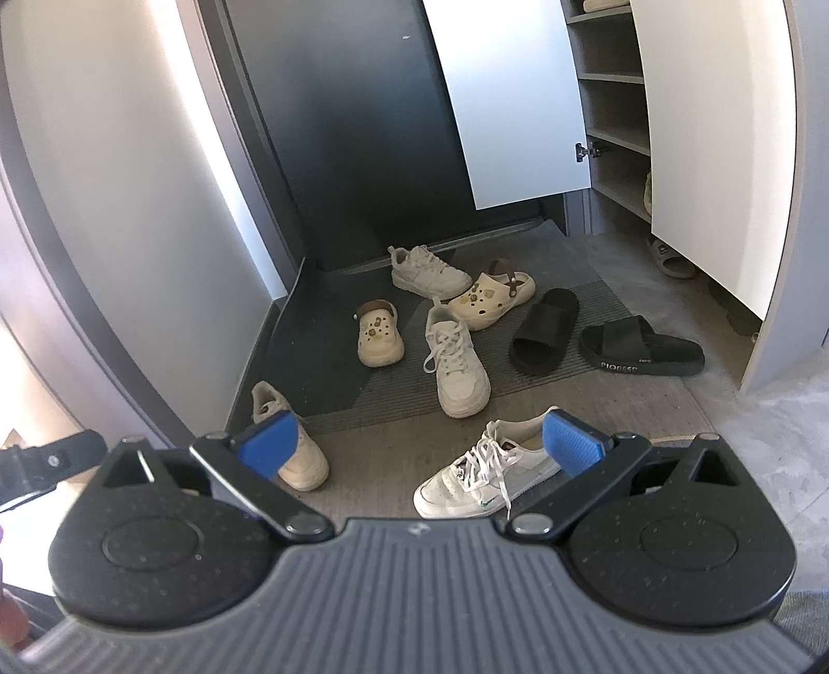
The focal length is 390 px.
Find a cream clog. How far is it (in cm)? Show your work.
Position in the image: (491, 300)
Edges: (478, 277), (504, 315)
Size in pixels = √((504 - 478)² + (315 - 277)²) = 46 px
True size ≈ 11.4 cm
Distance from the camera = focal length · true size / size in pixels = 390 · 11.4 / 46 = 96.7 cm
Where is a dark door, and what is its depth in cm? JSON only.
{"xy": [352, 120], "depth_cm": 112.1}
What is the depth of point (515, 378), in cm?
79.4
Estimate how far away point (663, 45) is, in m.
0.467
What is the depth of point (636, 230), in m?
1.140
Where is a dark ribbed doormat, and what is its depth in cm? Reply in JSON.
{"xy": [597, 305], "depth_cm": 90.5}
